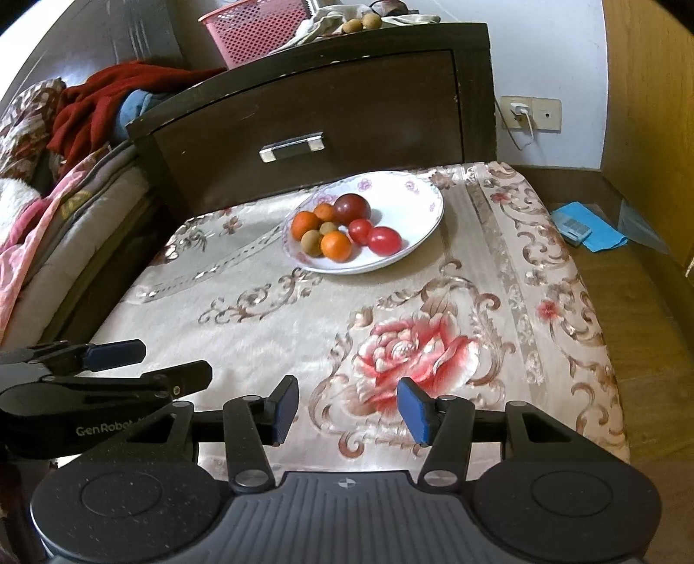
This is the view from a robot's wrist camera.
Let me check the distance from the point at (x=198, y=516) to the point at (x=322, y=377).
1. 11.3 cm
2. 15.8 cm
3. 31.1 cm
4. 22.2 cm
4. 22.2 cm
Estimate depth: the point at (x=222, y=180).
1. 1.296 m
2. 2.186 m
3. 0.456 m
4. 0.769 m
3. 0.456 m
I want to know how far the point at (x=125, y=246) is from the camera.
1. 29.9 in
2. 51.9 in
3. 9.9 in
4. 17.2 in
4. 17.2 in
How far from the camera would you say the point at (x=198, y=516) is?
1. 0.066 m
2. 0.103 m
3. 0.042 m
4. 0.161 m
3. 0.042 m
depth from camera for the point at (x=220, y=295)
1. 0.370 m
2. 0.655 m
1. 0.370 m
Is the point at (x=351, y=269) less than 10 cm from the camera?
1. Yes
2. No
2. No
